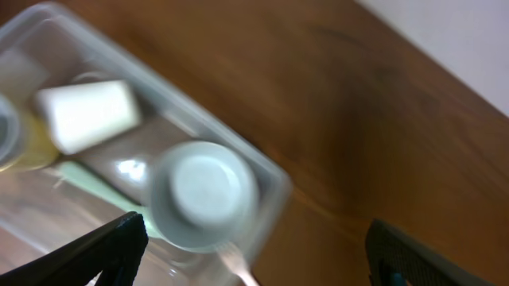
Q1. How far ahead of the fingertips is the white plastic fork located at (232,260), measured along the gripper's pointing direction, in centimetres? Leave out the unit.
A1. 17.7

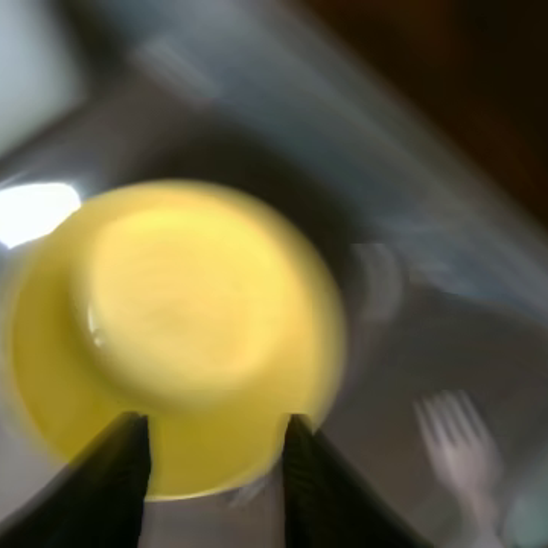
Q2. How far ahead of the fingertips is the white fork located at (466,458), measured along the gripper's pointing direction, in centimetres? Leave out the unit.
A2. 12.0

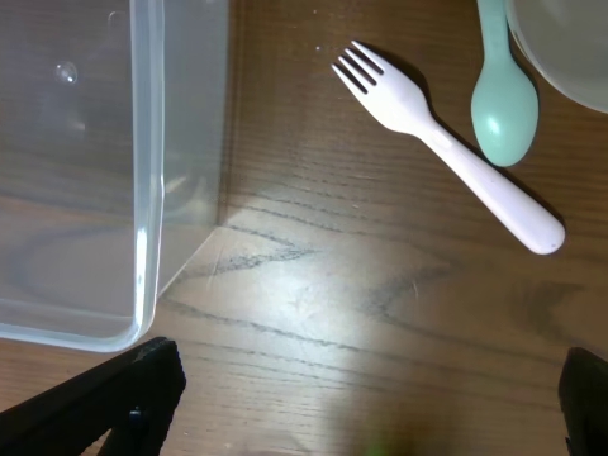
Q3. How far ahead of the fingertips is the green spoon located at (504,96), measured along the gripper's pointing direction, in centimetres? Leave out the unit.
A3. 14.2

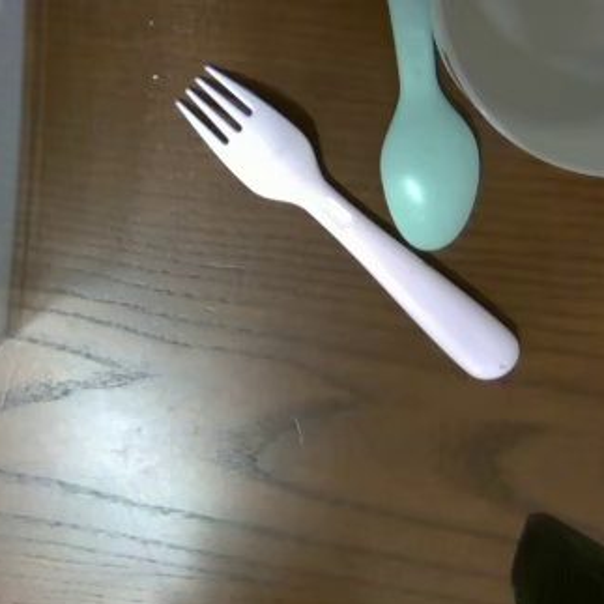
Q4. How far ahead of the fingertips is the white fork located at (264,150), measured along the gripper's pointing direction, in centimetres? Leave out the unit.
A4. 14.3

